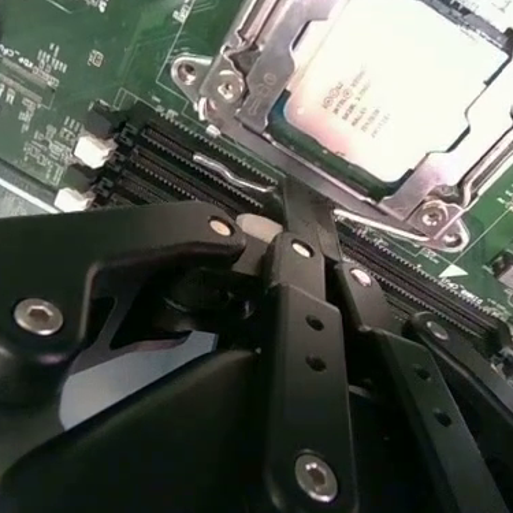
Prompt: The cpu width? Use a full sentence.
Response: The width of the cpu is 4.5 centimetres.

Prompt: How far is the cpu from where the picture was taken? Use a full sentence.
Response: The range from the camera to the cpu is 13.9 centimetres.

